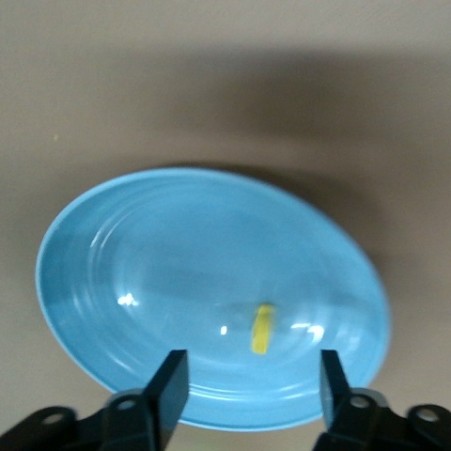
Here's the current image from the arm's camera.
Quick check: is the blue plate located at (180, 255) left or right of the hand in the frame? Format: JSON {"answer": "left"}
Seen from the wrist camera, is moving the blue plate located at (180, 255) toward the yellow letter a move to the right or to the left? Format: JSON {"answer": "right"}
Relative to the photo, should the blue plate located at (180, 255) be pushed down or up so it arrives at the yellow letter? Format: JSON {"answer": "down"}
